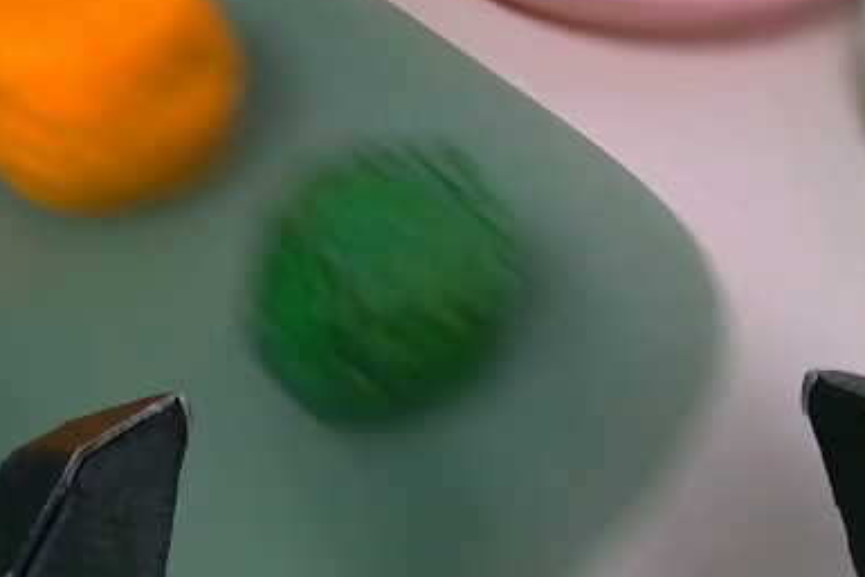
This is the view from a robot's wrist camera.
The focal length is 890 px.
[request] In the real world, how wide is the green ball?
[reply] Just about 5.8 cm.
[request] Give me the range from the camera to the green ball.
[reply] The depth is 16.7 cm.
